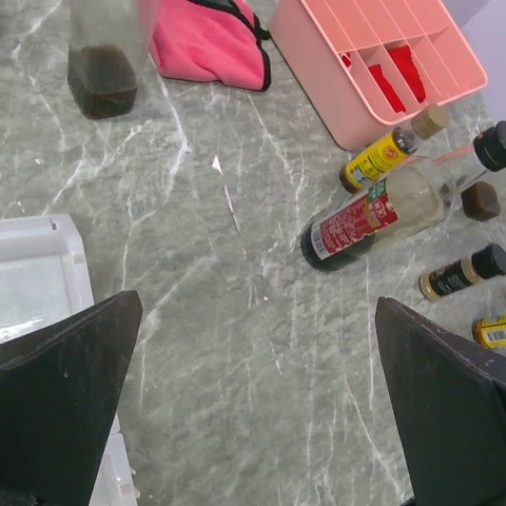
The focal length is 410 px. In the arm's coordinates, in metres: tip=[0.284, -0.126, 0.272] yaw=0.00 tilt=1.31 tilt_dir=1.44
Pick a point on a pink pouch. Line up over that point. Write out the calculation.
Pink pouch: at (206, 41)
Spot straight below the gripper: (133, 376)
Gap right in the image ≈ 0.024 m
Gap up in the image ≈ 0.389 m
Image right, in the arm's axes = (cos(yaw), sin(yaw)) = (cos(0.00), sin(0.00)) = (1.000, 0.000)
Image up, in the arm's axes = (-sin(yaw), cos(yaw)) = (0.000, 1.000)
Move = gap right * image right + gap up * image up = 0.024 * (1.000, 0.000) + 0.389 * (0.000, 1.000) = (0.024, 0.389) m
Goal = tip + move = (0.284, -0.126) + (0.024, 0.389) = (0.308, 0.263) m
Length of the move = sqrt(0.024^2 + 0.389^2) = 0.390 m
Lined up before moving (within 0.02 m)? 0.390 >= 0.02, so no
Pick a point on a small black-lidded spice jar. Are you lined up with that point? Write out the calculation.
Small black-lidded spice jar: at (487, 264)
Spot straight below the gripper: (133, 376)
Gap right in the image ≈ 0.358 m
Gap up in the image ≈ 0.137 m
Image right, in the arm's axes = (cos(yaw), sin(yaw)) = (cos(0.00), sin(0.00)) = (1.000, 0.000)
Image up, in the arm's axes = (-sin(yaw), cos(yaw)) = (0.000, 1.000)
Move = gap right * image right + gap up * image up = 0.358 * (1.000, 0.000) + 0.137 * (0.000, 1.000) = (0.358, 0.137) m
Goal = tip + move = (0.284, -0.126) + (0.358, 0.137) = (0.642, 0.011) m
Length of the move = sqrt(0.358^2 + 0.137^2) = 0.383 m
Lined up (within 0.02 m)? 0.383 >= 0.02, so no
